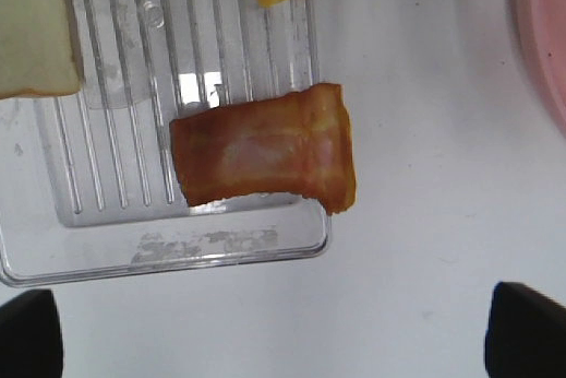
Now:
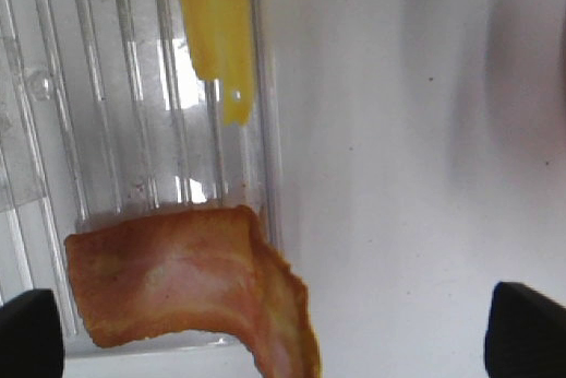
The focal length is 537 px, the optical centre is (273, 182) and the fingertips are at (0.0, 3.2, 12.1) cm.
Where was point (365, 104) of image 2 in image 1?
[373, 24]
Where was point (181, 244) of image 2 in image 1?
[248, 126]
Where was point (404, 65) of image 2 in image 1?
out of view
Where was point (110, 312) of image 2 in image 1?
[199, 178]
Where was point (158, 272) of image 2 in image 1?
[232, 148]
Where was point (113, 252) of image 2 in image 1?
[203, 132]
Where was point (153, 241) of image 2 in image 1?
[229, 124]
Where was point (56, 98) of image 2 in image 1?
[164, 26]
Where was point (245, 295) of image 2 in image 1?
[294, 155]
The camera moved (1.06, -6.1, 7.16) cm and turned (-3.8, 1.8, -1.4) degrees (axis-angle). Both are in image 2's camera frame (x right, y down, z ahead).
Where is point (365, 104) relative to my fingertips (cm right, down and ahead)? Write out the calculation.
Match in image 1: (373, 24)
Lens distortion: small
With the camera's turn undone = (373, 24) rotated by (3.8, -1.8, 1.4) degrees = (362, -12)
Disparity in y = -12 − 104 = -116 px
Pixels from centre = -12 − 182 = -194 px
Depth = (focal length × move down − pixels from centre × move ahead) ÷ disparity = (537 × (-6.1) − (-194) × 7.16) ÷ (-116) = (-3275.7 − (-1389.04)) ÷ (-116) = -1886.66 ÷ (-116) = 16.3 cm
Right of the camera = (x − centre x) × depth ÷ focal length = (365 − 273) × 16.3 ÷ 537 = 2.8 cm
Down from the camera = (y − centre y) × depth ÷ focal length = (104 − 182) × 16.3 ÷ 537 = -2.4 cm
From the fingertips = (right, down, depth) − fingertips = (2.8, -2.4, 16.3) − (0.0, 3.2, 12.1) = (2.8, -5.6, 4.2) cm
Would closing now pinch that exact spot? no
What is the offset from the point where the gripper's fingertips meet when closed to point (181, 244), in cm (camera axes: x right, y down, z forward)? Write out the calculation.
Match in image 1: (248, 126)
Lens distortion: small
With the camera's turn undone = (248, 126) rotated by (3.8, -1.8, 1.4) degrees = (233, 89)
Disparity in y = 89 − 244 = -155 px
Pixels from centre = 89 − 182 = -93 px
Depth = (focal length × move down − pixels from centre × move ahead) ÷ disparity = (537 × (-6.1) − (-93) × 7.16) ÷ (-155) = (-3275.7 − (-665.88)) ÷ (-155) = -2609.82 ÷ (-155) = 16.8 cm
Right of the camera = (x − centre x) × depth ÷ focal length = (181 − 273) × 16.8 ÷ 537 = -2.9 cm
Down from the camera = (y − centre y) × depth ÷ focal length = (244 − 182) × 16.8 ÷ 537 = 1.9 cm
From the fingertips = (right, down, depth) − fingertips = (-2.9, 1.9, 16.8) − (0.0, 3.2, 12.1) = (-2.9, -1.3, 4.7) cm
Would closing now pinch that exact spot? no
